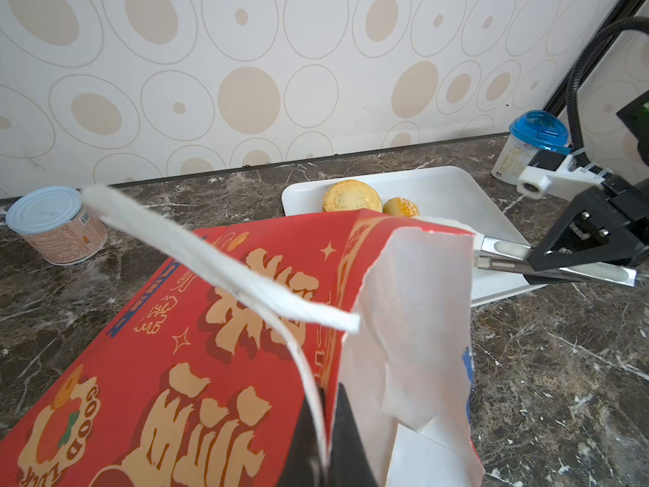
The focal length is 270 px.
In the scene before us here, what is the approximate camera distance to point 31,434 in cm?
18.1

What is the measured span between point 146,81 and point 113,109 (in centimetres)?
6.5

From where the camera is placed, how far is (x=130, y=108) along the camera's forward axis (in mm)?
412

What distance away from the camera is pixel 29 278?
34.3cm

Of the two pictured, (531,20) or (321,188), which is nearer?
(321,188)

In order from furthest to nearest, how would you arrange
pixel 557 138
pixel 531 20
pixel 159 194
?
pixel 531 20
pixel 557 138
pixel 159 194

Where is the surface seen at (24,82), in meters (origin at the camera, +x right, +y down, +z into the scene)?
(-0.387, -0.193, 0.351)

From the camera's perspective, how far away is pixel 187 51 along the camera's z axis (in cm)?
38.8

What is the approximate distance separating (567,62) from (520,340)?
66.5 cm

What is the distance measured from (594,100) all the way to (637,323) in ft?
1.72

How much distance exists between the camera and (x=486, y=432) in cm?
29.5

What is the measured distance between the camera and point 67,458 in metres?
0.15

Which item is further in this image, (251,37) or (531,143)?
(531,143)

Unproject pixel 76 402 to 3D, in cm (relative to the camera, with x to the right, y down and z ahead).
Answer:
(-15.5, 9.3, 17.0)

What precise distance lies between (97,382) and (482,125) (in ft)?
2.76

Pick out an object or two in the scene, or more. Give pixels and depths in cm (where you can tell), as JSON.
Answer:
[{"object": "round flat bun", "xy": [351, 196], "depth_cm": 41.2}, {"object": "red paper bag", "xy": [191, 337], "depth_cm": 15.8}, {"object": "white handle", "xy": [212, 261]}]

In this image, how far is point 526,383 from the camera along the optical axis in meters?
0.33

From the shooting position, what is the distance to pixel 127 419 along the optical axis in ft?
0.46
